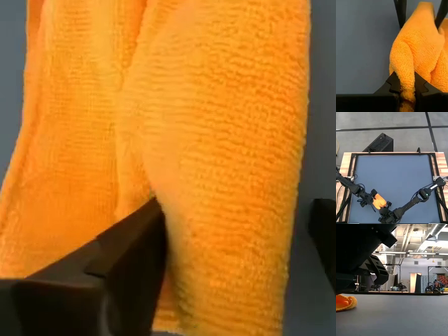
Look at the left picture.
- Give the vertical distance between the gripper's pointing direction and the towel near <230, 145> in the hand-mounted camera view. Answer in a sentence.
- In gripper coordinates, the vertical delta from the gripper's pointing axis to the towel near <230, 145> is 28 mm up.
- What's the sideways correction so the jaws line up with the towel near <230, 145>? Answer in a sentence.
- The left/right displacement of the towel near <230, 145> relative to the tool tip is 5 mm to the left.
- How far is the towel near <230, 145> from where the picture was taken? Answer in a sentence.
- From where the picture was taken, the towel near <230, 145> is about 90 mm away.
